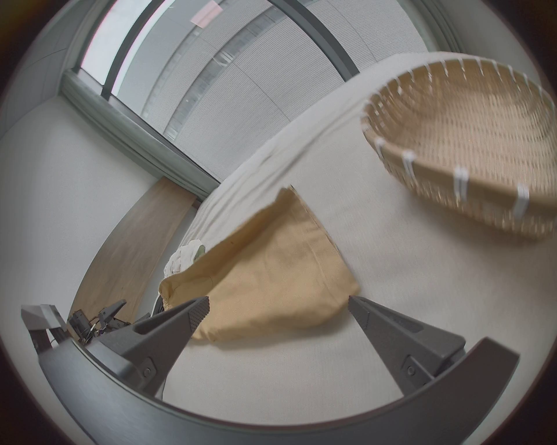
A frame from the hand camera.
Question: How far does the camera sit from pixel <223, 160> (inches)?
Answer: 47.5

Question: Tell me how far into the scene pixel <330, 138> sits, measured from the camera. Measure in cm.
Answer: 32.3

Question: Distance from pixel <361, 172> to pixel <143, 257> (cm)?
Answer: 120.5

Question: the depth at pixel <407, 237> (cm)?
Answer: 10.7

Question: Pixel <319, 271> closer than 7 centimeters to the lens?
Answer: Nope.

